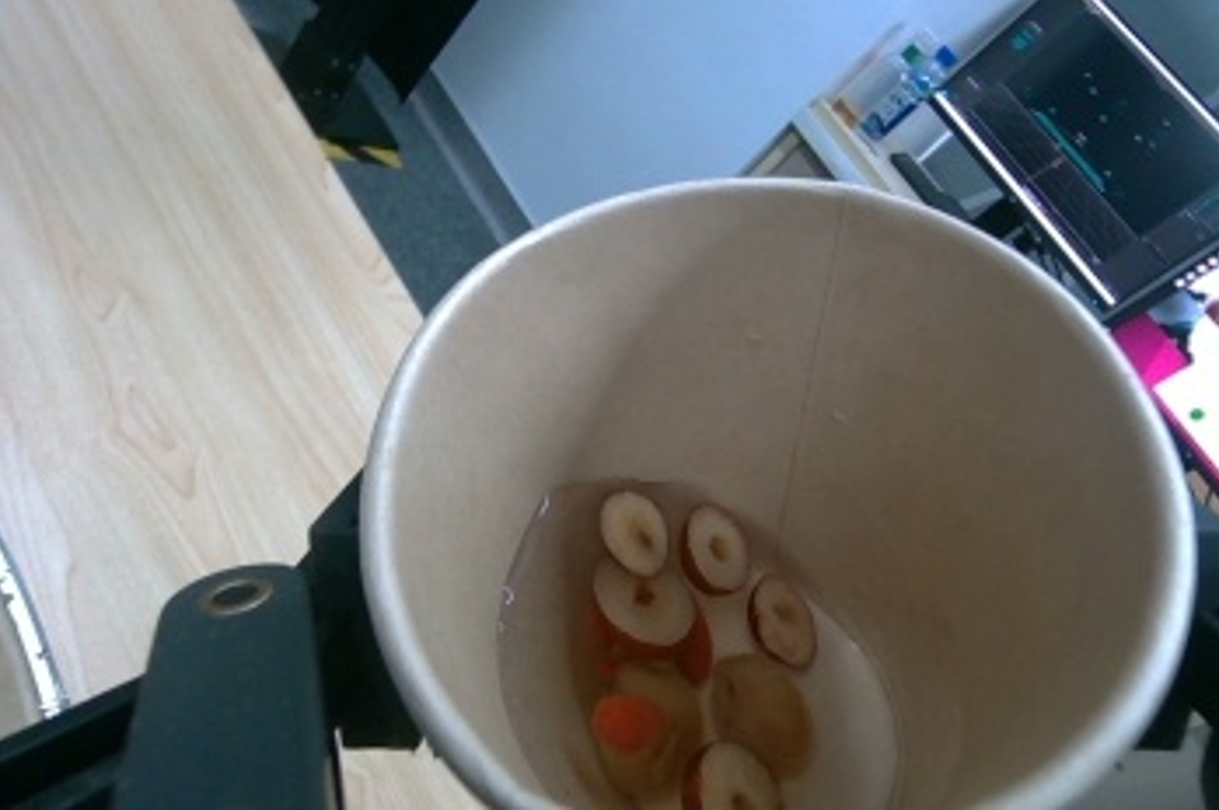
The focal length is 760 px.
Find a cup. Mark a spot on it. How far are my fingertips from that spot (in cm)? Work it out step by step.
Where the fingertips would meet: pixel (728, 435), depth ≈ 11.2 cm
Cup: pixel (906, 375), depth ≈ 10.5 cm
Ahead = object depth − fingertip depth = 10.5 − 11.2 = -0.7 cm
Right of the fingertips ≈ 2.4 cm
Down from the fingertips ≈ -0.9 cm
Straight-line distance = √(ahead² + right² + down²) = √((-0.7)² + 2.4² + (-0.9)²) = 2.7 cm
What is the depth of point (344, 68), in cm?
155.0
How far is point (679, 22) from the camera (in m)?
1.477
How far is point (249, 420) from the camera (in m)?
0.378
